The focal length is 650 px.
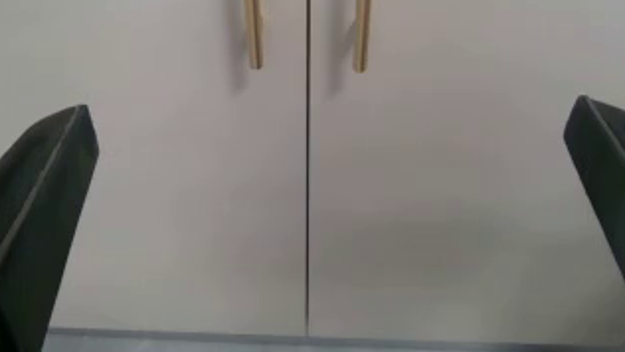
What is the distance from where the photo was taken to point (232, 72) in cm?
51.2

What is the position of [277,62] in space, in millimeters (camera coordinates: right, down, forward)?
(-29, -88, 505)

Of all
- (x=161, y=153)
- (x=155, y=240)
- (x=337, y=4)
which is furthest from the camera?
(x=155, y=240)

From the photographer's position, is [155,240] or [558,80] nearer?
[558,80]

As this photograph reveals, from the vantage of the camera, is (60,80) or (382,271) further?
(382,271)

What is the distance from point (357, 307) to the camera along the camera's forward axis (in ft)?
2.496

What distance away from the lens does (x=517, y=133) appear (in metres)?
0.556

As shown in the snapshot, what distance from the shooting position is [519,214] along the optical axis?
0.632 meters

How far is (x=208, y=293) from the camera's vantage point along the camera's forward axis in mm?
744

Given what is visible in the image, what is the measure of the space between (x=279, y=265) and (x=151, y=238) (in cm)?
14.0

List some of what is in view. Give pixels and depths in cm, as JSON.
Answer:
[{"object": "cabinet doors", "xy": [321, 84], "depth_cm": 51.9}]

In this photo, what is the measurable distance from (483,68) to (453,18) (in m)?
0.053

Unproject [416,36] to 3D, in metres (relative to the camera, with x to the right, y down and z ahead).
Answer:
(0.076, -0.104, 0.486)

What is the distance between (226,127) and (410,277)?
11.18 inches

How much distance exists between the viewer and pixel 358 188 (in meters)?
0.610

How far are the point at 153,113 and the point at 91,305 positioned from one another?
325 mm

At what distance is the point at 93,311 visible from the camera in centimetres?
76.9

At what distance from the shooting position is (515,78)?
513mm
